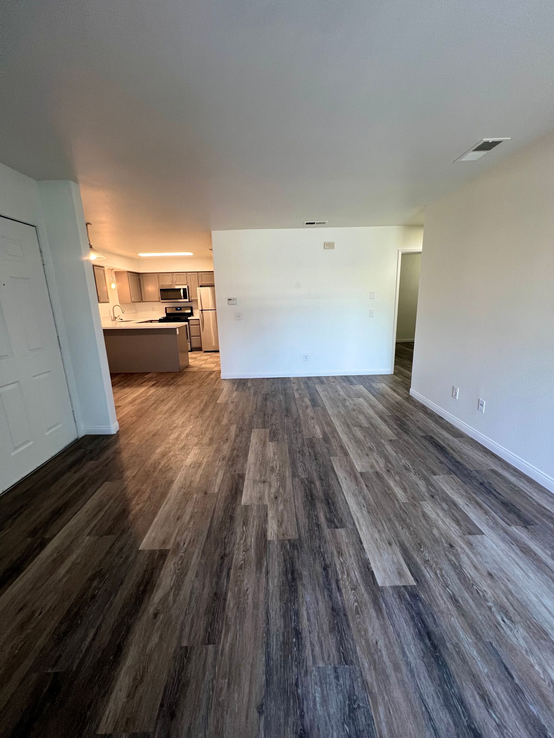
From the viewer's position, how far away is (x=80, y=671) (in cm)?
107

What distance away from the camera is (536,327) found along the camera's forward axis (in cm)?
208

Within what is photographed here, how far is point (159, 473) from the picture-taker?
234 centimetres

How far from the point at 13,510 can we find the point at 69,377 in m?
1.30

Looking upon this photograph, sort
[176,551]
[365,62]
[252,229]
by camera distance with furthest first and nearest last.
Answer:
[252,229] > [176,551] > [365,62]

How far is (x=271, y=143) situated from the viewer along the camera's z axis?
1.93 metres

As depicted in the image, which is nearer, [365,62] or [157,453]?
[365,62]

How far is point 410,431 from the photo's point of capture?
2904 millimetres

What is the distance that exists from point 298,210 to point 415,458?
10.2 feet

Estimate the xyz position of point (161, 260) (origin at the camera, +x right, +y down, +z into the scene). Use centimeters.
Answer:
(-302, -284, 722)

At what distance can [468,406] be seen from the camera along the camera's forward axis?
281cm

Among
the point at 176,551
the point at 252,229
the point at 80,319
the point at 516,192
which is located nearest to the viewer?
the point at 176,551

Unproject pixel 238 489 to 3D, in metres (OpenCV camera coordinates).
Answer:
(-0.29, 0.92, 2.09)

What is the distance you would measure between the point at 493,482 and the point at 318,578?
1.62 m

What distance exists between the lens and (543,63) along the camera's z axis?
1.31 metres

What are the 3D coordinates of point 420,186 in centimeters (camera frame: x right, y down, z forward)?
(145, -184, 279)

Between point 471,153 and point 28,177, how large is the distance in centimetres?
365

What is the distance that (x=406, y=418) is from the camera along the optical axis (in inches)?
127

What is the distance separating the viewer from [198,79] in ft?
4.44

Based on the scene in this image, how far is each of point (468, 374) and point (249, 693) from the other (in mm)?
2942

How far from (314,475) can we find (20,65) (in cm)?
284

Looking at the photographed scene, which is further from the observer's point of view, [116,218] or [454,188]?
[116,218]
